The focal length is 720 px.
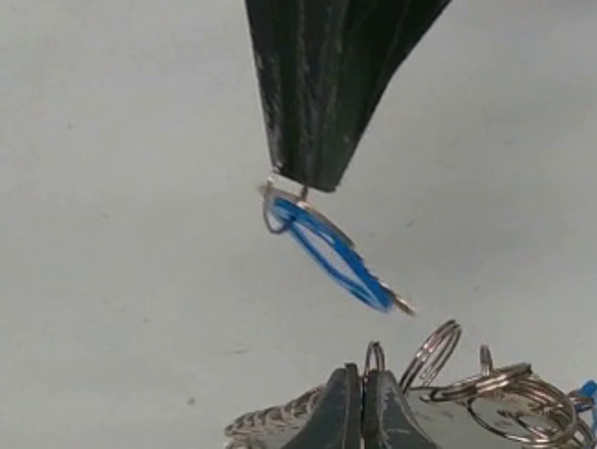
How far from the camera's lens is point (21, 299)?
44.1cm

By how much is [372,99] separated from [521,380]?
0.070 m

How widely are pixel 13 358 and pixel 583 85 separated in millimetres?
350

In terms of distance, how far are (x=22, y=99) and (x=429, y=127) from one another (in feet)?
0.938

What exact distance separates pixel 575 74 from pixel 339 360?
18.9 centimetres

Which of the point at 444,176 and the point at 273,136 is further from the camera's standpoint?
the point at 444,176

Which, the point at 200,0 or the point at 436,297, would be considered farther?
the point at 200,0

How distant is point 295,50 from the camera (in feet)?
0.440

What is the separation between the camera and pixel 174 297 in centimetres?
40.0

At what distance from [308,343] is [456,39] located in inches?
7.28

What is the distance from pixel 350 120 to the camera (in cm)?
14.7

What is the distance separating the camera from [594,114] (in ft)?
1.148

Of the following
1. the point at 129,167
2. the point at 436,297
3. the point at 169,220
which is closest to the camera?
the point at 436,297

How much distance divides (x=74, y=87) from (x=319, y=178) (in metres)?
0.386

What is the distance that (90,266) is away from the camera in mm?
431

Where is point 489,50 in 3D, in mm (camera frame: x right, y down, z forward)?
(103, -93, 387)

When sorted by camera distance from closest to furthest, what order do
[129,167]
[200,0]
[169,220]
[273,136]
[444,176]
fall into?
[273,136] → [444,176] → [169,220] → [129,167] → [200,0]

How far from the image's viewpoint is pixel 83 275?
1.413 feet

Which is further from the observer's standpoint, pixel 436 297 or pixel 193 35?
pixel 193 35

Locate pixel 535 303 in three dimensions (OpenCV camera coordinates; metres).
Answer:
(0.111, 0.036, 0.323)

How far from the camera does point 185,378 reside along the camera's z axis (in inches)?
14.84

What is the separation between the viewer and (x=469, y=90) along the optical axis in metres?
0.382

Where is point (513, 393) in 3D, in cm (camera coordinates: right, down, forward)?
(4.8, 3.8, 15.4)
